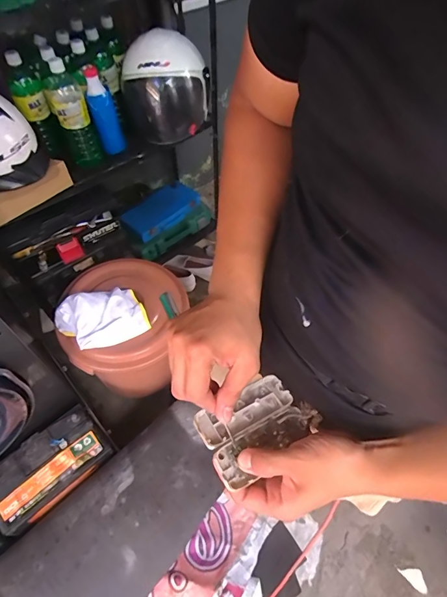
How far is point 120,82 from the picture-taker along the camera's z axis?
1004 millimetres

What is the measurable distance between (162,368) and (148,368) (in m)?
0.106

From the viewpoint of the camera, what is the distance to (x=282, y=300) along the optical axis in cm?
35.8

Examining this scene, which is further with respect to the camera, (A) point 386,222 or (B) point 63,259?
(B) point 63,259

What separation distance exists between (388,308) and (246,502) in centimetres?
23.1

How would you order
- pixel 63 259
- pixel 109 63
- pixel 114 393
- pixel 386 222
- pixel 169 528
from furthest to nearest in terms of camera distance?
pixel 114 393 → pixel 63 259 → pixel 109 63 → pixel 169 528 → pixel 386 222

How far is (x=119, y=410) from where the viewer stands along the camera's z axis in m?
1.285

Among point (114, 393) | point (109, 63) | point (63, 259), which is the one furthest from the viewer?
point (114, 393)

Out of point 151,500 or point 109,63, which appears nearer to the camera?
point 151,500

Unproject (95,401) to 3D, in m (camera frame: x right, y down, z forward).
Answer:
(-0.453, 0.364, 1.283)

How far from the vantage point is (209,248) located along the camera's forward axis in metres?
1.674

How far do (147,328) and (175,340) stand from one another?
0.687 m

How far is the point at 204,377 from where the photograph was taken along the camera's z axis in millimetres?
343

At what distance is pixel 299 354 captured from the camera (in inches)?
14.83

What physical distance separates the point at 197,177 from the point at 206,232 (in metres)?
0.484

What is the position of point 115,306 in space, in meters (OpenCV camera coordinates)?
(-0.295, 0.022, 0.992)

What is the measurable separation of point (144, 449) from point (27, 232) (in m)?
0.692

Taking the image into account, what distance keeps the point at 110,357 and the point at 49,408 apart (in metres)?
0.245

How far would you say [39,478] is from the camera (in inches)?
37.15

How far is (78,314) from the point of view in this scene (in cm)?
96.9

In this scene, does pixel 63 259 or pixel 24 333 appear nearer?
pixel 63 259

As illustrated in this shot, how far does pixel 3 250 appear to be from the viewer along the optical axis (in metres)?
1.005

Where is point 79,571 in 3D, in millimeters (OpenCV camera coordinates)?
(-326, 618, 824)
